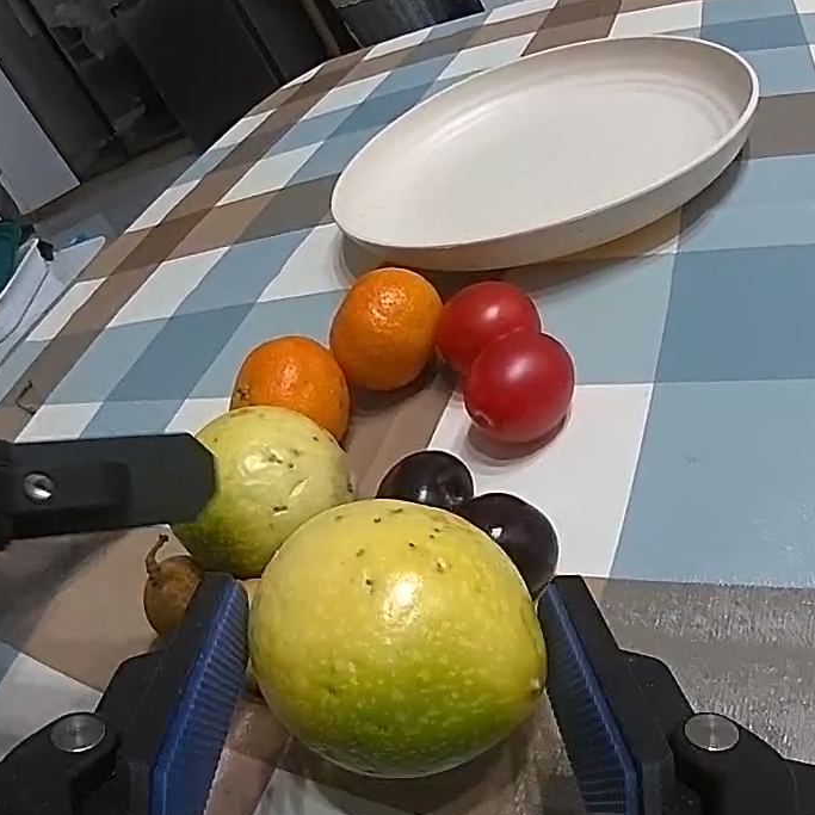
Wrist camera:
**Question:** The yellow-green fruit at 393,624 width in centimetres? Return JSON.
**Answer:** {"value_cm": 4.5}

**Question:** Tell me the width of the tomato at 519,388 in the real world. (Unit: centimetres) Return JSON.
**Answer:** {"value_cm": 2.9}

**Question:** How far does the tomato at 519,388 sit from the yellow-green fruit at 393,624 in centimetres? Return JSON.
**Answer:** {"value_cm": 10.0}

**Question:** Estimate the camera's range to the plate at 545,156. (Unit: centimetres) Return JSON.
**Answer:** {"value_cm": 32.0}

